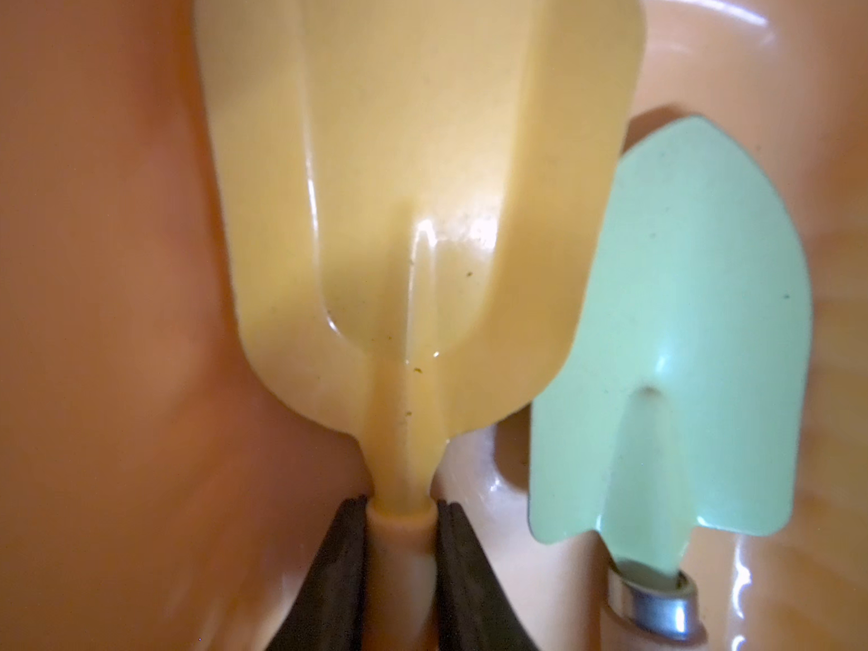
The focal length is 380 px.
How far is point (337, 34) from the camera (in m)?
0.065
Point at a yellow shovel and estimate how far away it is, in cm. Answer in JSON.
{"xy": [418, 115], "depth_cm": 6.9}
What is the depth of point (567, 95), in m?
0.069
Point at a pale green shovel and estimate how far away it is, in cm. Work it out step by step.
Pixel: (668, 410)
Opposite edges: (647, 590), (700, 117)
Span in the image = √((700 - 647)² + (590 - 117)²) = 476 px
Physical span ≈ 10.2 cm
Depth = focal length × physical span / span in the image = 380 × 10.2 / 476 = 8.1 cm
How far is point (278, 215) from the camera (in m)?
0.070
